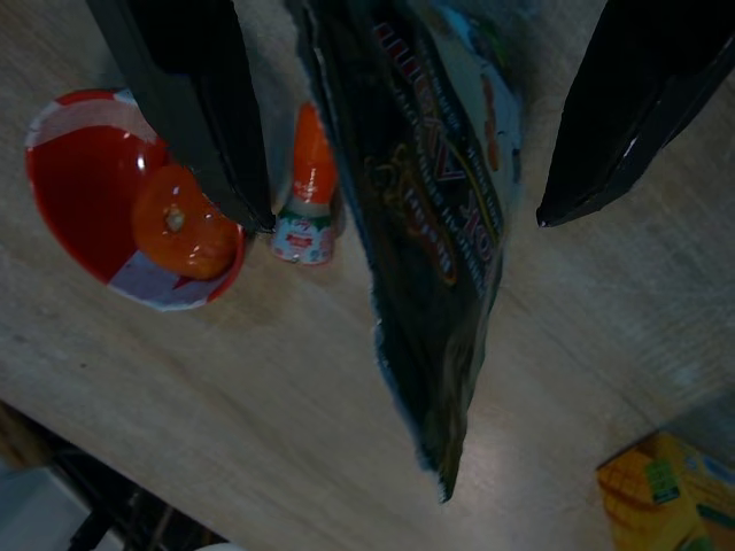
Estimate how far from the lens the spot at (280, 472) is.
Answer: 48.6 cm.
How far away does the spot at (175, 462) sit from the point where this was shot?
Answer: 53.4 cm.
Distance from camera: which is greater, the spot at (479, 280) or the spot at (501, 423)?
Answer: The spot at (501, 423).
How far is the spot at (270, 498) to the spot at (479, 280)?
Answer: 48.8 cm.
If I'm looking through this camera, how far away is the spot at (270, 498)?
Answer: 52.5 cm.
How much distance separates the camera from the spot at (234, 206)?
Answer: 9.1 cm.
Give me the depth of the spot at (69, 390).
Answer: 50.5 cm.
